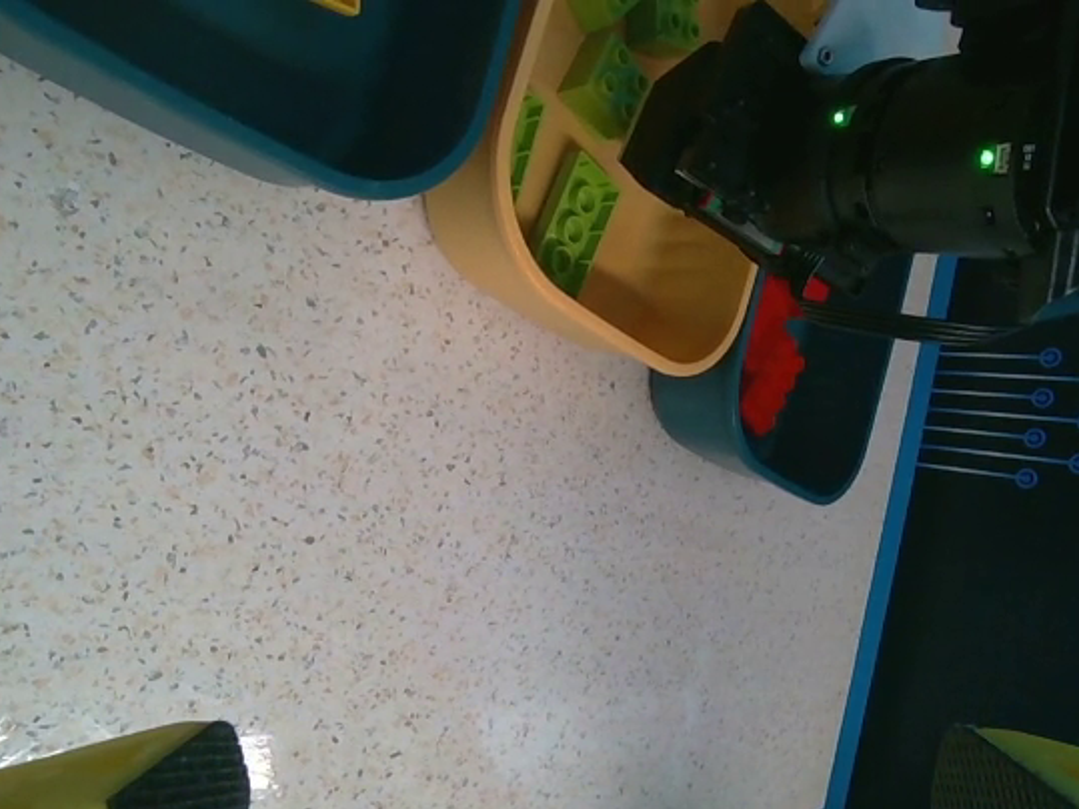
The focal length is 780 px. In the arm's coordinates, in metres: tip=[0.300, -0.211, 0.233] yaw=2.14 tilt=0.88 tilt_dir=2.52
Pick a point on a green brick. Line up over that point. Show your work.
Green brick: at (567, 235)
Spot straight below the gripper: (66, 504)
Offset right in the picture ≈ 0.210 m
Offset up in the picture ≈ 0.097 m
Picture right, in the arm's axes = (cos(yaw), sin(yaw)) = (cos(2.14), sin(2.14)) = (-0.539, 0.842)
Picture up, in the arm's axes = (-sin(yaw), cos(yaw)) = (-0.842, -0.539)
Move = offset right × picture right + offset up × picture up = 0.210 × (-0.539, 0.842) + 0.097 × (-0.842, -0.539) = (-0.195, 0.125) m
Goal = tip + move = (0.300, -0.211) + (-0.195, 0.125) = (0.105, -0.086) m
Distance to move = √((-0.195)² + 0.125²) = 0.232 m
Lined up before moving (within 0.02 m)? 0.232 ≥ 0.02, so no
